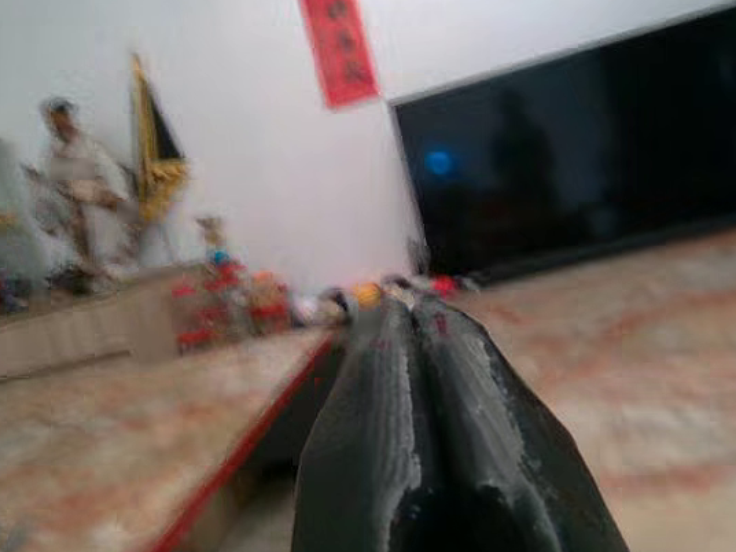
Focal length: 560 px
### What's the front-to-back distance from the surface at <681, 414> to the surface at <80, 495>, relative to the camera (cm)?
16.3

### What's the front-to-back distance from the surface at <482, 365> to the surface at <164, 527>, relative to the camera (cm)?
41.5

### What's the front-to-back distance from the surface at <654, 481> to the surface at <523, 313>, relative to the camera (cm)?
47.5

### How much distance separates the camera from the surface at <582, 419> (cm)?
47.3

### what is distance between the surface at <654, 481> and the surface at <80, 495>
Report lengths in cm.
55.9

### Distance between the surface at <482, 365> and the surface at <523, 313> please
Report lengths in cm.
80.1

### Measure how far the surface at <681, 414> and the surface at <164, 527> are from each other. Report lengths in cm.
44.0

